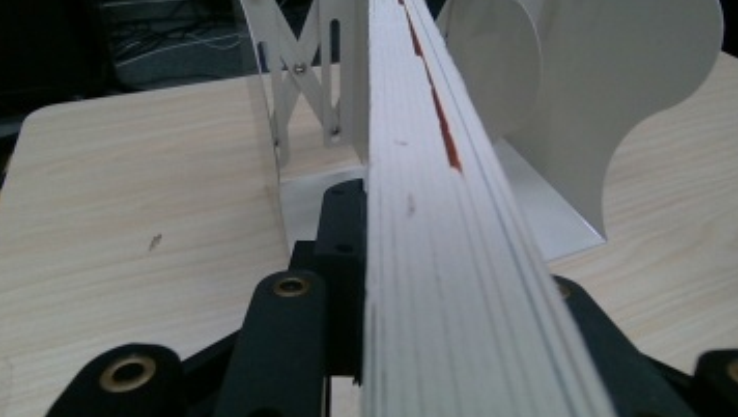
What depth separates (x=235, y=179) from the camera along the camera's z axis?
1.180 ft

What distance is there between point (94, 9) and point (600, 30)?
1.391 meters

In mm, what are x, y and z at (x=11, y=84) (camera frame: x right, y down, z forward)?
(-937, -326, 1140)

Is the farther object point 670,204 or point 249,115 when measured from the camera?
point 249,115

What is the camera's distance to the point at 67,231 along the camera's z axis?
311 mm

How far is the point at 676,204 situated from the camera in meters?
0.363

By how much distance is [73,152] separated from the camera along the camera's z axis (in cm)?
37.3

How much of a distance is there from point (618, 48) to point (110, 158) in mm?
390

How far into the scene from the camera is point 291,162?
37.7cm

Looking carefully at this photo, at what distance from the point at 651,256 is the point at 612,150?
82 millimetres

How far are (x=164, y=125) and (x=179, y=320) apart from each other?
0.703 feet

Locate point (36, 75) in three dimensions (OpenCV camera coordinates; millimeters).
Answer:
(-883, -352, 1156)

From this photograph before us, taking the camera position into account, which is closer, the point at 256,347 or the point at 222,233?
the point at 256,347

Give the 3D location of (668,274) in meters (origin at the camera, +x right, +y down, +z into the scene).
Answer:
(0.204, 0.045, 0.311)

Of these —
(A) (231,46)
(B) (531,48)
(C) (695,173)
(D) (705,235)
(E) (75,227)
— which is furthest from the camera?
(A) (231,46)

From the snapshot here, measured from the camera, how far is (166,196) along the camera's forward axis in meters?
0.341

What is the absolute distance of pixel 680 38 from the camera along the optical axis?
0.818 feet

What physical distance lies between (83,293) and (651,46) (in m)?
0.377

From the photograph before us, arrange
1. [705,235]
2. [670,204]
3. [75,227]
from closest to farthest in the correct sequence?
[75,227] → [705,235] → [670,204]

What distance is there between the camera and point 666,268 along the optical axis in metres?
0.314

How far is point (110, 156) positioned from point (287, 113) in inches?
6.53

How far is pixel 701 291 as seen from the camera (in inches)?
11.87
